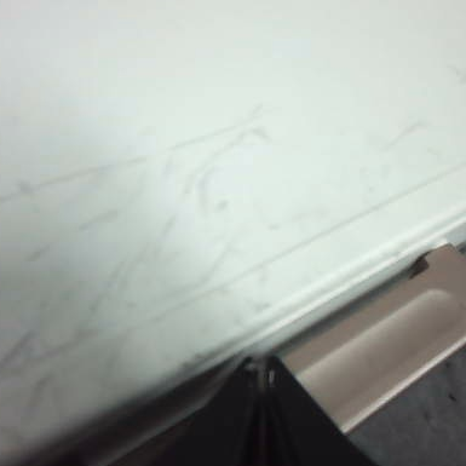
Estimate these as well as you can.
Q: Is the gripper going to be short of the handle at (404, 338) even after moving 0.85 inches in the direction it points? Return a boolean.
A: False
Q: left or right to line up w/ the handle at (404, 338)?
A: right
